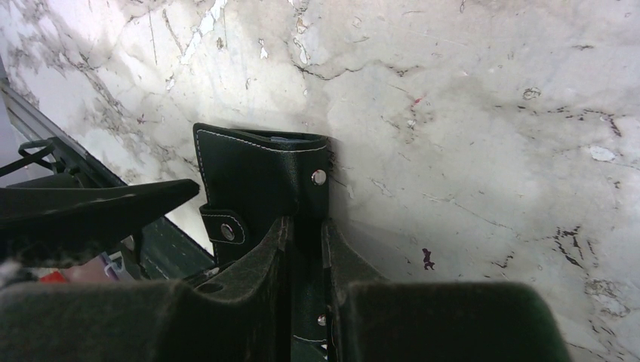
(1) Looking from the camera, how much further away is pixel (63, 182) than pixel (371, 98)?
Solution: 8.2 inches
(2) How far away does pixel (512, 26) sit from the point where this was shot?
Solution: 3.4 inches
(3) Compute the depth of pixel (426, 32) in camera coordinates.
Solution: 4.0 inches
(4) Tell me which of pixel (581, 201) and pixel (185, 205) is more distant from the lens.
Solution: pixel (185, 205)
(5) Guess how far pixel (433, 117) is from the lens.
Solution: 4.3 inches
